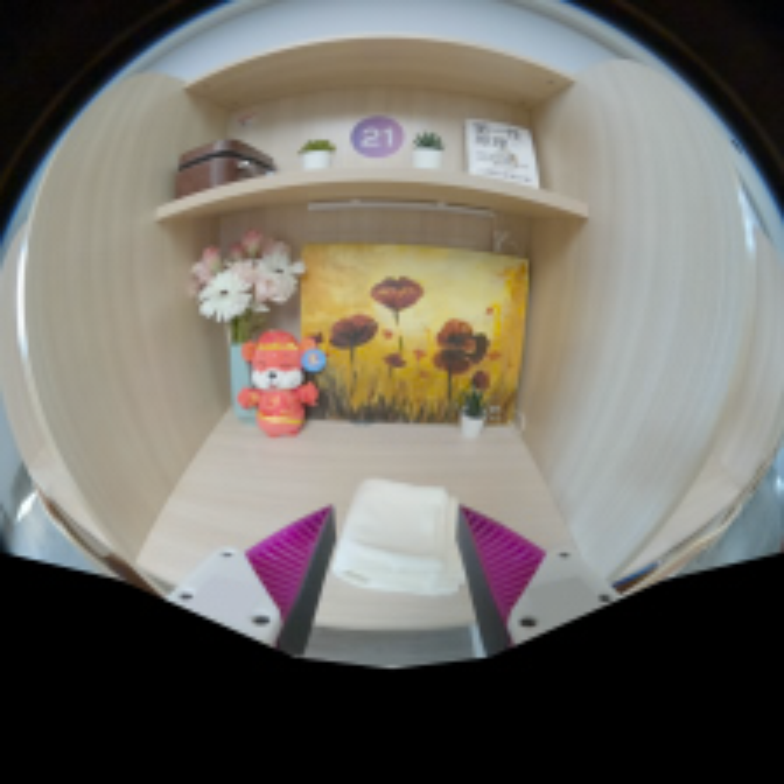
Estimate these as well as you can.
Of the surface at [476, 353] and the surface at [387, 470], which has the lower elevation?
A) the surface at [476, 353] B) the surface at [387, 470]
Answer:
B)
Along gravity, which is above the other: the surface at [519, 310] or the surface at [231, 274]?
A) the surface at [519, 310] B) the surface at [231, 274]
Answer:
B)
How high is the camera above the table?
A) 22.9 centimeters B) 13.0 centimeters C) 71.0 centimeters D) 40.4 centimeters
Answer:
D)
